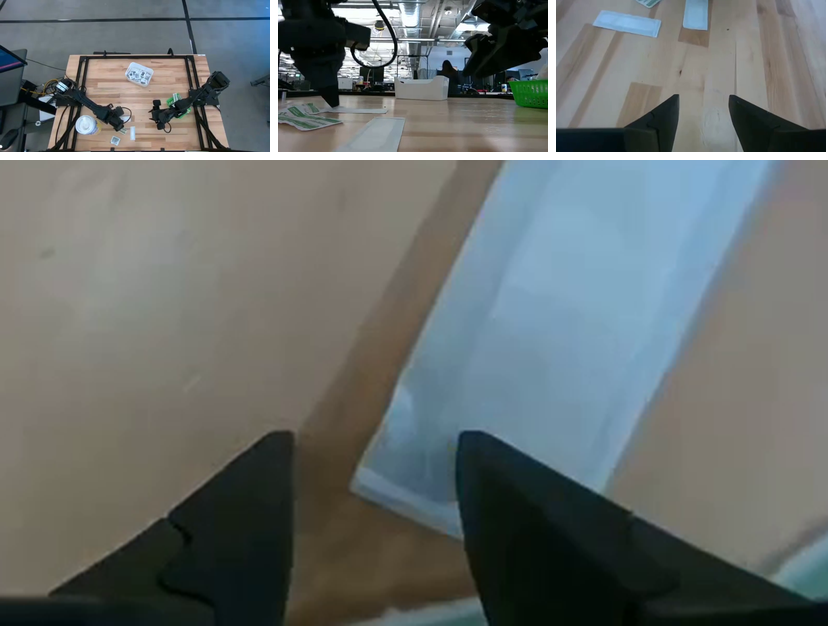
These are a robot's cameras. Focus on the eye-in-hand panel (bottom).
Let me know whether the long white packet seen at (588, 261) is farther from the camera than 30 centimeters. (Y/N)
N.
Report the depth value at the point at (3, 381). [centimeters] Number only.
10.3
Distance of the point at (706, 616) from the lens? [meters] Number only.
0.054
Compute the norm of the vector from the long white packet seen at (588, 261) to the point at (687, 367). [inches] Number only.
1.0
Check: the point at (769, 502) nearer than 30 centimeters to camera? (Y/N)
Y.
